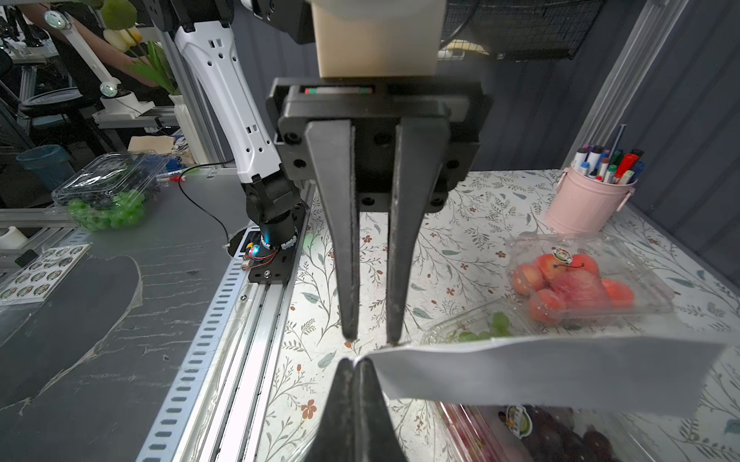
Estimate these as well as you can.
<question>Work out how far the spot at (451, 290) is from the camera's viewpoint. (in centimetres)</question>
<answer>42.4 centimetres.</answer>
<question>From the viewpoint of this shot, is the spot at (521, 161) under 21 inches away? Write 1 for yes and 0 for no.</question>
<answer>0</answer>
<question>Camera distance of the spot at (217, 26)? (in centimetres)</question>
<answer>32.8 centimetres.</answer>
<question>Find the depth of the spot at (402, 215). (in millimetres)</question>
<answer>98 millimetres.</answer>
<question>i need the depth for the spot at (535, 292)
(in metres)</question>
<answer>0.371 metres.</answer>
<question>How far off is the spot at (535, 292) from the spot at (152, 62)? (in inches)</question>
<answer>35.7 inches.</answer>
